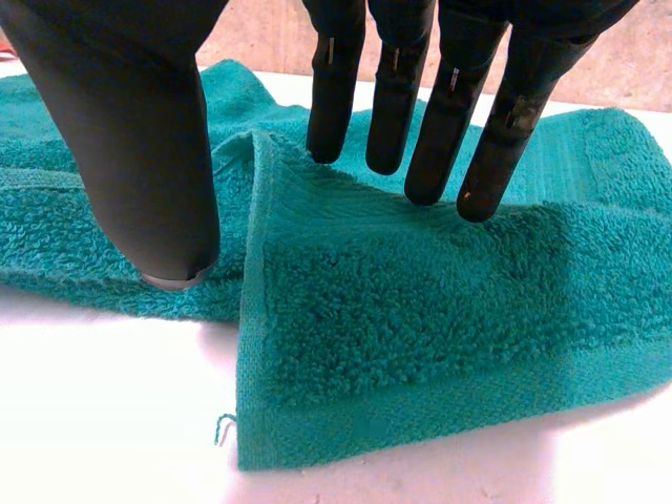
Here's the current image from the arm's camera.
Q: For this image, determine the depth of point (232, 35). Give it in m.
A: ~0.649 m
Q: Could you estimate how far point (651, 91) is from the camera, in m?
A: ~0.540 m
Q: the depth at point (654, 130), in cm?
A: ~44.6 cm
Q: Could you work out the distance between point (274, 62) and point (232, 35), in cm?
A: ~7.8 cm
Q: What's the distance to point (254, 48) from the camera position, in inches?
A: ~25.6 in
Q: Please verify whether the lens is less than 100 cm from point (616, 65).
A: yes
